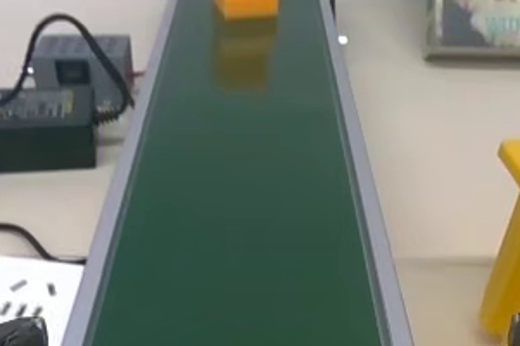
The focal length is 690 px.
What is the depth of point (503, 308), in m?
0.265
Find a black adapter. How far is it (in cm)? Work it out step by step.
Pixel: (42, 130)
Endpoints: (13, 100), (17, 172)
Apparent size = √((17 − 13)² + (172 − 100)²) = 72 px
Physical size ≈ 4.2 cm
Distance = focal length × physical size / apparent size = 690 × 4.2 / 72 = 40.2 cm
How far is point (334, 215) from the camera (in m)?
0.234
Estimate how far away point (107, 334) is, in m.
0.189
